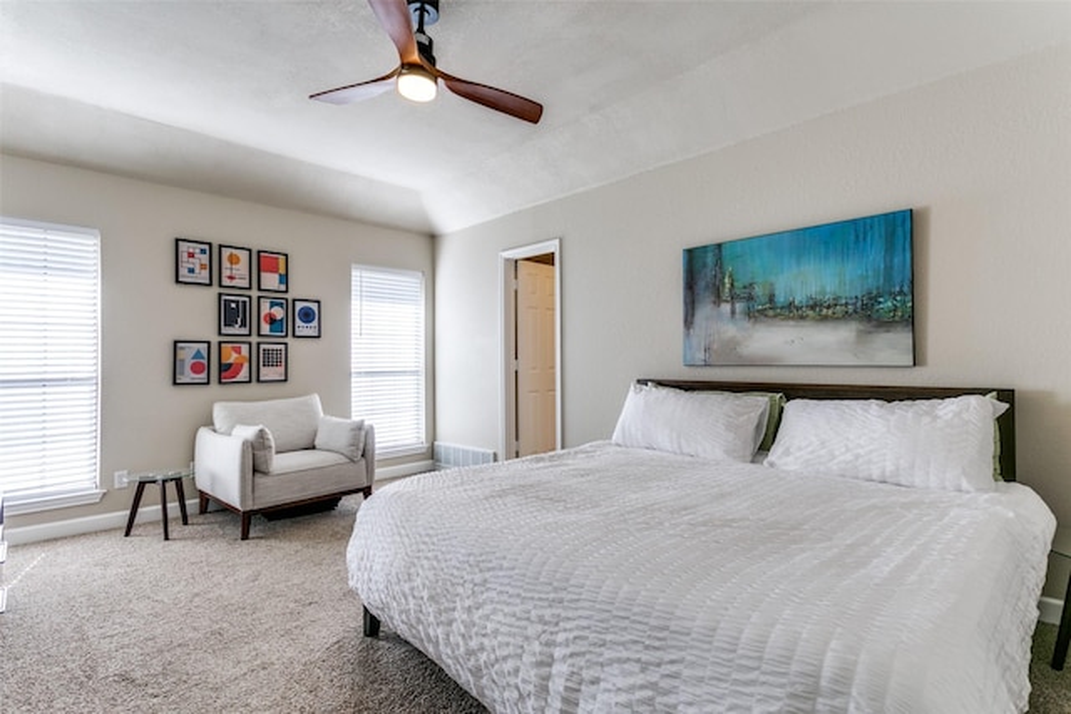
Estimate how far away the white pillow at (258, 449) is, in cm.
368.4
